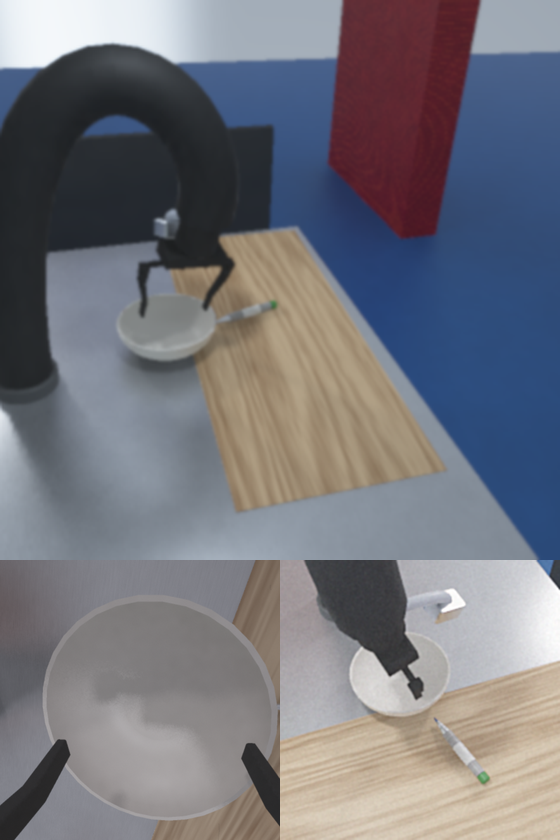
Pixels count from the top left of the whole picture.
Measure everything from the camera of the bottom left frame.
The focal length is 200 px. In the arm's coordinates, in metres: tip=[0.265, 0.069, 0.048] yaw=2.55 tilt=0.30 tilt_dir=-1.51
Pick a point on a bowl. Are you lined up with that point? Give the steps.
Bowl: at (159, 706)
Going straight down, the gripper lands at: (168, 715)
Gap right in the image ≈ -0.008 m
Gap up in the image ≈ 0.008 m
Image right, in the arm's axes = (cos(yaw), sin(yaw)) = (cos(2.55), sin(2.55)) = (-0.830, 0.558)
Image up, in the arm's axes = (-sin(yaw), cos(yaw)) = (-0.558, -0.830)
Move = gap right * image right + gap up * image up = -0.008 * (-0.830, 0.558) + 0.008 * (-0.558, -0.830) = (0.002, -0.011) m
Target = tip + move = (0.265, 0.069) + (0.002, -0.011) = (0.267, 0.058) m
Length of the move = sqrt(0.002^2 + (-0.011)^2) = 0.011 m
Lined up (within 0.02 m)? 0.011 < 0.02, so yes
